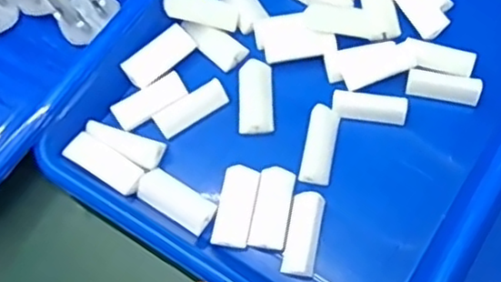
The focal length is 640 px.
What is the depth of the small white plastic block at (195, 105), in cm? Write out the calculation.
Edge pixels: (158, 129), (223, 88)
Actual span ≈ 4.7 cm
Span in pixels = √((223 - 158)² + (129 - 88)²) = 77 px
Distance from the camera = focal length · actual span / span in pixels = 640 · 4.7 / 77 = 39.1 cm
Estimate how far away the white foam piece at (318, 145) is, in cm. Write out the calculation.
Edge pixels: (327, 106), (312, 184)
Actual span ≈ 4.8 cm
Span in pixels = √((327 - 312)² + (184 - 106)²) = 79 px
Distance from the camera = focal length · actual span / span in pixels = 640 · 4.8 / 79 = 38.9 cm
